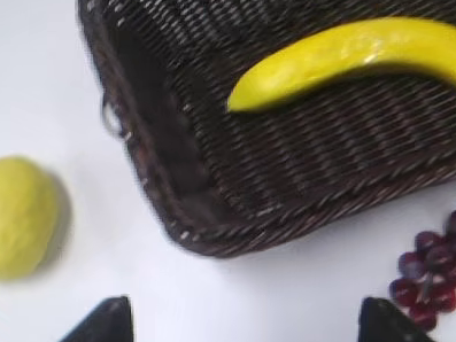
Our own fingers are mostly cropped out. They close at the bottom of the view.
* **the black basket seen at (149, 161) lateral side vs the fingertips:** Left.
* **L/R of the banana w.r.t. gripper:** Right.
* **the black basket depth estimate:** 329 millimetres.
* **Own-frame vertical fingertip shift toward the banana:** Up.
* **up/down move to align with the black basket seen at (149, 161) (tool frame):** Down 27 millimetres.
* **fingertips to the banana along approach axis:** 282 millimetres.
